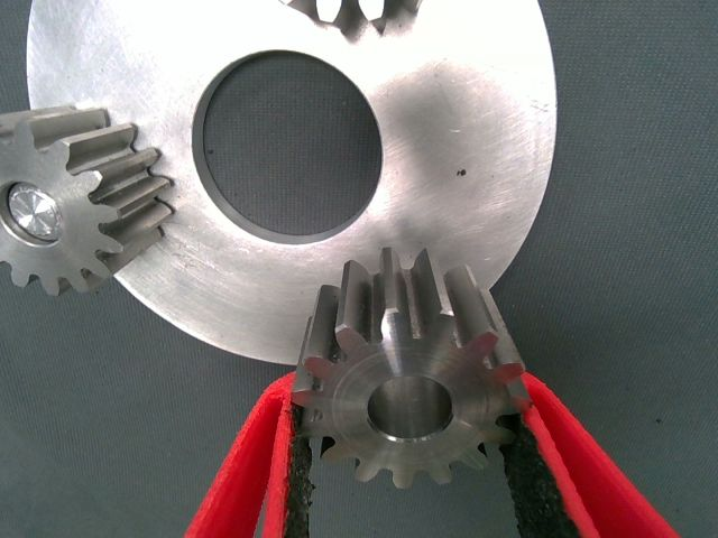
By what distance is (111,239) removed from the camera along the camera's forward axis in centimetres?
9.6

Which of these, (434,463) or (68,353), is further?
(68,353)

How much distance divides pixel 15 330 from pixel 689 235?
8.77 inches

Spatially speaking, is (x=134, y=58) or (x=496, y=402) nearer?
(x=496, y=402)

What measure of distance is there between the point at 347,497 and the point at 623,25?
0.601 ft

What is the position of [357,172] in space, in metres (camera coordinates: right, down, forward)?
(-0.002, -0.029, 0.118)

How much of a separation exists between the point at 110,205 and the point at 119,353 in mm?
82

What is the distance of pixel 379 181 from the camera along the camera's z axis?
0.113 m

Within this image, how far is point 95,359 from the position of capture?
15.7 cm

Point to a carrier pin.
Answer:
(34,213)

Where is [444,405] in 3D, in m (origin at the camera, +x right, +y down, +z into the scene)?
(0.015, 0.024, 0.080)

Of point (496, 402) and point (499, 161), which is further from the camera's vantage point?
point (499, 161)

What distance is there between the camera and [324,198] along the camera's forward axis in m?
0.122

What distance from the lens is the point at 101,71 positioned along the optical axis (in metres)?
0.104

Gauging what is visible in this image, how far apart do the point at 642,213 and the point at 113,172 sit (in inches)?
5.35

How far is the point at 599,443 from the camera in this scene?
0.158 metres

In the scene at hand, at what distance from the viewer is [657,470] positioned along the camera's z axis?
0.531 ft

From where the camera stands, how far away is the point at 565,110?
0.109 m

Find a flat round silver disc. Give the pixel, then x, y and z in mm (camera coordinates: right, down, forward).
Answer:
[459,135], at (24, -35, 107)
